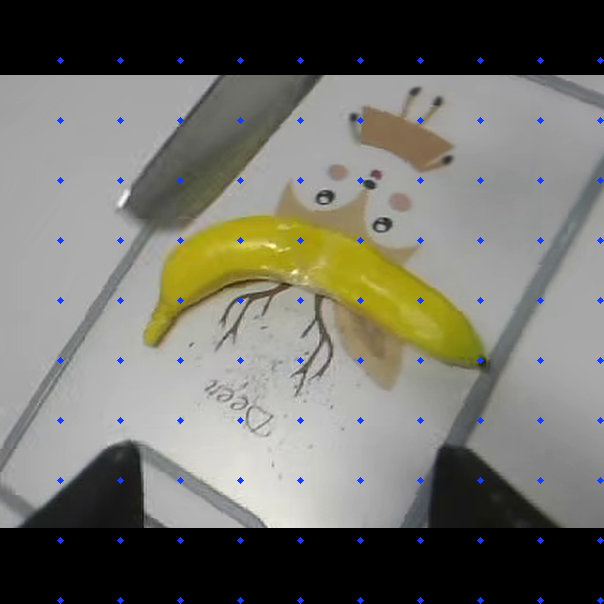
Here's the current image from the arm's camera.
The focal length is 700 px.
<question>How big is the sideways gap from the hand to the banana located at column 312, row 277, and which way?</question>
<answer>Right: 17 millimeters</answer>
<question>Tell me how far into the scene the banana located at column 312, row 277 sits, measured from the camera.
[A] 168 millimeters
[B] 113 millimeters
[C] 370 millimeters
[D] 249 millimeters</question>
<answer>C</answer>
